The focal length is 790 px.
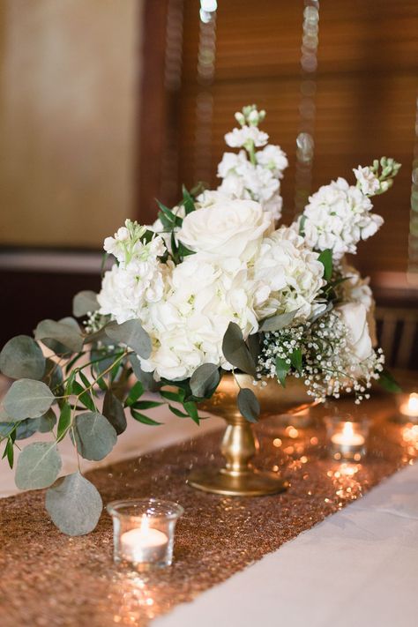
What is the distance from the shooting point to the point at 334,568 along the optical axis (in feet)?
3.09

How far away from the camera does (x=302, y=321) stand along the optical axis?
3.73 feet

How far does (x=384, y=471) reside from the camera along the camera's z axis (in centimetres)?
144

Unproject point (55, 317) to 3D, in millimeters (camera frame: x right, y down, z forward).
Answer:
(-785, 23, 4074)

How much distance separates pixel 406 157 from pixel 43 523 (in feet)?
9.09

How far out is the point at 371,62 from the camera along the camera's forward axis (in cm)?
347

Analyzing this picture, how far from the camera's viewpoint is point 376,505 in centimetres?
122

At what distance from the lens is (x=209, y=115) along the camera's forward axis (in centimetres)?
381

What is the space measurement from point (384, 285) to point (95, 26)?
194 centimetres

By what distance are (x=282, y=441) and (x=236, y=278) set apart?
2.17ft

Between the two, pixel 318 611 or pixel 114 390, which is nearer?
pixel 318 611

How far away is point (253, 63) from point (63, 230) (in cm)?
130

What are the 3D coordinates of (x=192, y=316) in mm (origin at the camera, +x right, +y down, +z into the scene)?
(-22, 4, 1088)

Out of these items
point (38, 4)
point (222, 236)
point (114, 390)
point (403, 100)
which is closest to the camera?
point (222, 236)

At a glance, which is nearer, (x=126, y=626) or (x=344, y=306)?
(x=126, y=626)

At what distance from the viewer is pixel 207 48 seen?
12.4ft

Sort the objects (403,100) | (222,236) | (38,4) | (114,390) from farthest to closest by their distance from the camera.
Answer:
(38,4), (403,100), (114,390), (222,236)

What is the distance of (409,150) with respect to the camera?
3.42 m

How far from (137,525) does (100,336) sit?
41cm

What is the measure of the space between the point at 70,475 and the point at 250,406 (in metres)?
0.27

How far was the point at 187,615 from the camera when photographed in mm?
780

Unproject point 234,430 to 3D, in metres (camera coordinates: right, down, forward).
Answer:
(0.04, 0.19, 1.32)
